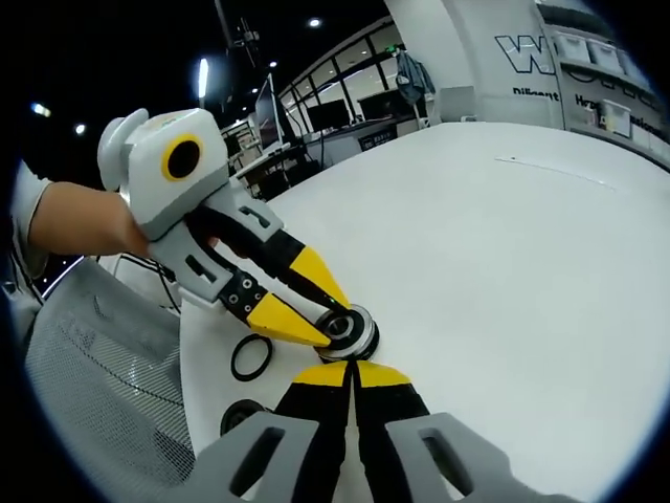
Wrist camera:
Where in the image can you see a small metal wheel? (x=354, y=329)
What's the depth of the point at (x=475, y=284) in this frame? 5.5 inches
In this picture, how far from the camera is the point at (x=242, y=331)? 7.4 inches
